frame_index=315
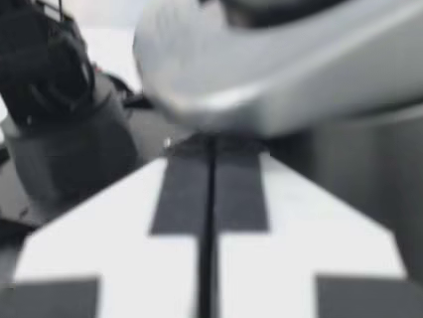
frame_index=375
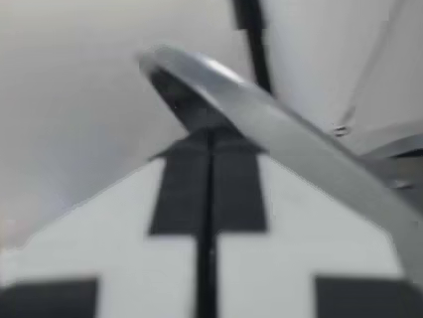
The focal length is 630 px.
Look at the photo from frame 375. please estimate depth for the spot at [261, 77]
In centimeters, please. 78.1
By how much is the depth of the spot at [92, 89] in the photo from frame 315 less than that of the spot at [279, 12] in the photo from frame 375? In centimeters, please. 9.8
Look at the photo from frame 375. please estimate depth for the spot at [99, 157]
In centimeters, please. 93.8
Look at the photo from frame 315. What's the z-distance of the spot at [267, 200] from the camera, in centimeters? 8.3
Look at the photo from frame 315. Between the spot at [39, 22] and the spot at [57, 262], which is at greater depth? spot at [39, 22]
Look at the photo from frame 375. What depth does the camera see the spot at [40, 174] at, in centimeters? 97.0
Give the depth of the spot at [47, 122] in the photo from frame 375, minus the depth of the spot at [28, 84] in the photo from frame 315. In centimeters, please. 36.4
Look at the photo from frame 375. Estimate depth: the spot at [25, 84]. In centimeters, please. 92.1
